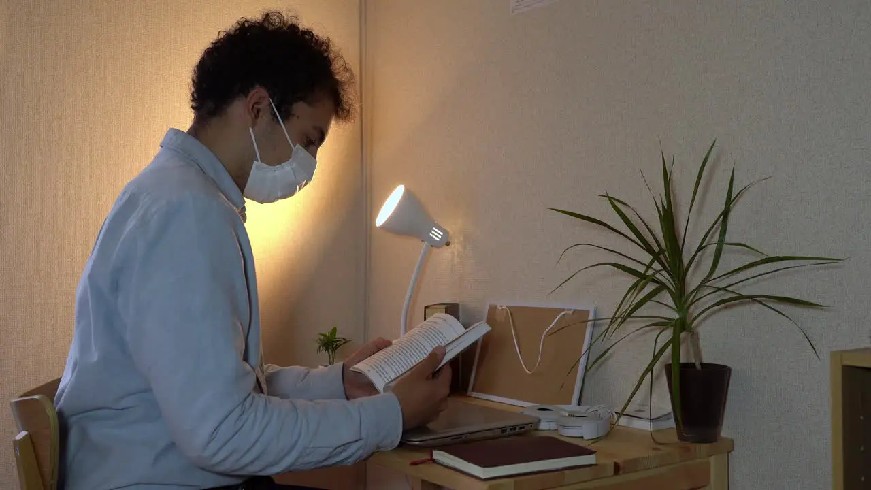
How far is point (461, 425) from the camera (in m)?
1.395
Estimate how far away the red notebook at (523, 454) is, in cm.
119.7
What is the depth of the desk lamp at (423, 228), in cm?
194.0
